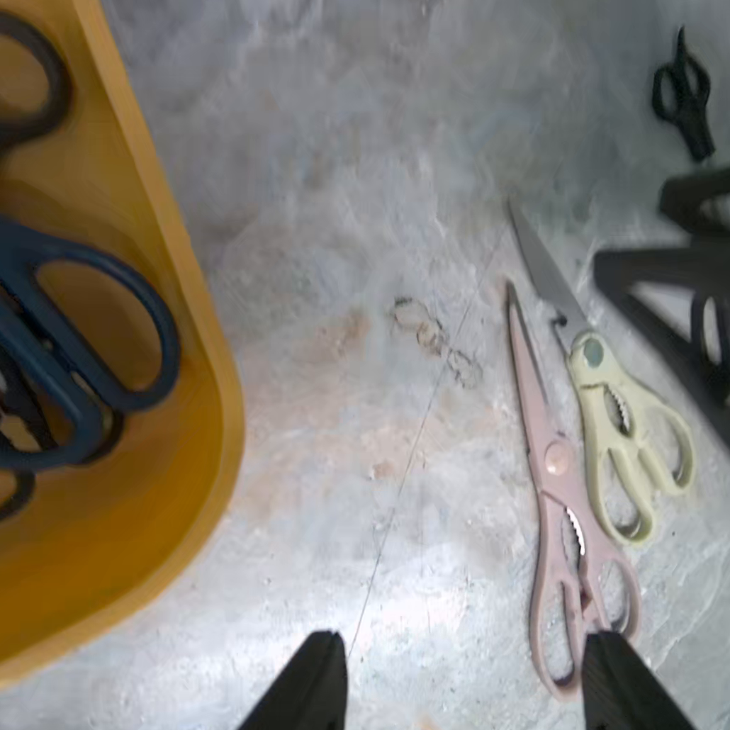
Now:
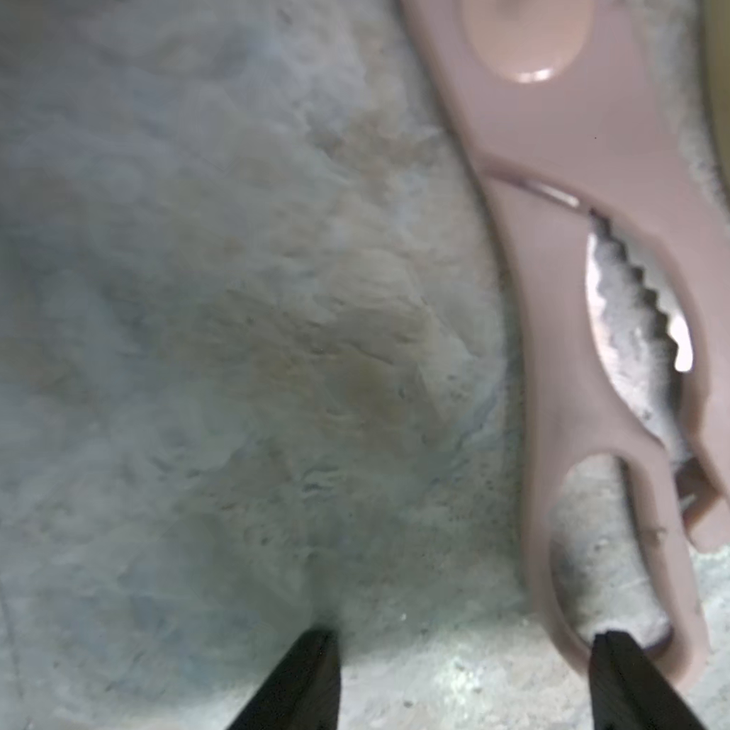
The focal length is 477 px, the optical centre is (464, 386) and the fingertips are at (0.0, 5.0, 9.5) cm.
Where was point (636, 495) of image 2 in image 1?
[567, 598]
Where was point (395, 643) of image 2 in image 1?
[481, 663]
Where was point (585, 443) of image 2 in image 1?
[554, 576]
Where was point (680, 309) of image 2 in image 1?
[582, 534]
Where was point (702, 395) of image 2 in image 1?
[586, 563]
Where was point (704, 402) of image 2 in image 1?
[586, 565]
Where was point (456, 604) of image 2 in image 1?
[505, 645]
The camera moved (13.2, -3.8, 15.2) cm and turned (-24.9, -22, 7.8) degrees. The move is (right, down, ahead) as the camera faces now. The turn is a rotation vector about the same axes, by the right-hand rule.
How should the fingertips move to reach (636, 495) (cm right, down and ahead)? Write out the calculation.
In image 1: (567, 598)
Lens distortion: small
With the camera's turn undone = (567, 598) rotated by (24.9, 22, -7.8) degrees = (787, 363)
Shift in x = 787 − 636 = 151 px
Pixels from centre = 787 − 464 = 323 px
Depth = (focal length × move right − pixels from centre × move ahead) / shift = (477 × 13.2 − 323 × 15.2) / 151 = (6296.4 − 4909.6) / 151 = 1386.8 / 151 = 9.2 cm
Right of the camera = (x − centre x) × depth / focal length = (636 − 464) × 9.2 / 477 = 3.3 cm
Down from the camera = (y − centre y) × depth / focal length = (495 − 386) × 9.2 / 477 = 2.1 cm
From the fingertips = (right, down, depth) − fingertips = (3.3, 2.1, 9.2) − (0.0, 5.0, 9.5) = (3.3, -2.9, -0.3) cm
Between the fingers? no
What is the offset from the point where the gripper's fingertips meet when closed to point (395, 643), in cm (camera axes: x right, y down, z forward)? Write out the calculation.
In image 1: (481, 663)
Lens distortion: small
With the camera's turn undone = (481, 663) rotated by (24.9, 22, -7.8) degrees = (686, 425)
Shift in x = 686 − 395 = 291 px
Pixels from centre = 686 − 464 = 222 px
Depth = (focal length × move right − pixels from centre × move ahead) / shift = (477 × 13.2 − 222 × 15.2) / 291 = (6296.4 − 3374.4) / 291 = 2922 / 291 = 10.0 cm
Right of the camera ≈ -1.4 cm
Down from the camera ≈ 5.0 cm
From the fingertips = (right, down, depth) − fingertips = (-1.4, 5.0, 10.0) − (0.0, 5.0, 9.5) = (-1.4, 0.0, 0.5) cm
Between the fingers? yes
